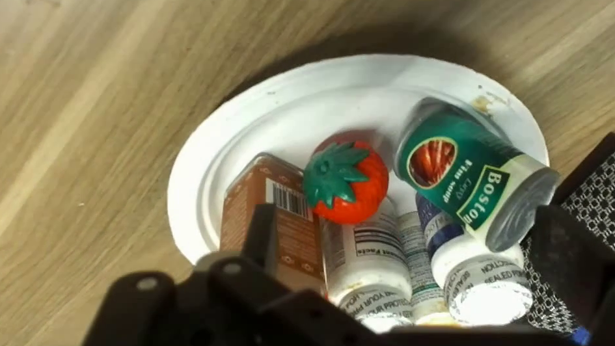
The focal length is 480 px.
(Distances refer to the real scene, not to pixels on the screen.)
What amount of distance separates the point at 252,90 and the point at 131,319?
0.138 metres

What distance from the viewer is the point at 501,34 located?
0.225 metres

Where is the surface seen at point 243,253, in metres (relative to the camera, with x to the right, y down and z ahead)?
(-0.017, 0.021, 0.125)

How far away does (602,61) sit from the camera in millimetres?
238

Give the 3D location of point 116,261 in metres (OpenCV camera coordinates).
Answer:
(-0.133, 0.061, 0.336)

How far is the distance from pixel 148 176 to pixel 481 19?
0.200m

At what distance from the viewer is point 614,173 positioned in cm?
25.6

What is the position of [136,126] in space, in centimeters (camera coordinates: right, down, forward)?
(-9.2, -2.5, 25.8)

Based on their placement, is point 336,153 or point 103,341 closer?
point 103,341

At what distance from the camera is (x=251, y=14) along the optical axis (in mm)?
216

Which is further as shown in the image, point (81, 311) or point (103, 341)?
point (81, 311)

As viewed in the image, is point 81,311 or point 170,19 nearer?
point 170,19

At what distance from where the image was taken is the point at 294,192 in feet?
0.864

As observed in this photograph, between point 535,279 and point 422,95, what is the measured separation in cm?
15.0

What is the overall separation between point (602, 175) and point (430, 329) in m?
0.216

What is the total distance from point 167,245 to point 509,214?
223 mm

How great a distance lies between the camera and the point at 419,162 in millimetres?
232

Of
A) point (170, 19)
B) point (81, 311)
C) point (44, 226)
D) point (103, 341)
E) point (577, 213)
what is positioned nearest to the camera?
point (103, 341)

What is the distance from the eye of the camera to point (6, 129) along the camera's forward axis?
0.257 metres

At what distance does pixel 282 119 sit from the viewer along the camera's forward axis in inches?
9.92

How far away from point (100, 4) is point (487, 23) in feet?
0.581

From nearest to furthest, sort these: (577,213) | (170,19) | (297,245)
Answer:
(170,19) → (297,245) → (577,213)

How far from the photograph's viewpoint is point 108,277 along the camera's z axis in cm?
34.8
